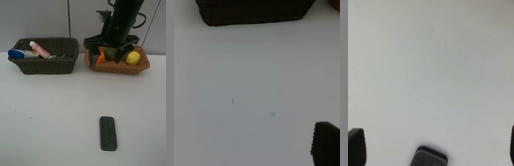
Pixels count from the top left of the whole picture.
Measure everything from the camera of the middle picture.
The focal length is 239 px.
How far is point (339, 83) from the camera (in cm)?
45.8
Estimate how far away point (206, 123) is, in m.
0.40
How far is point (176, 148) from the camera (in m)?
0.37
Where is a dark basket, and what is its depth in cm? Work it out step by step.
Position in the image: (255, 6)
Endpoints: (195, 1), (314, 1)
Apparent span = 314 - 195 = 119 px
True span ≈ 24.8 cm
Distance from the camera = focal length * true span / apparent span = 239 * 24.8 / 119 = 49.8 cm
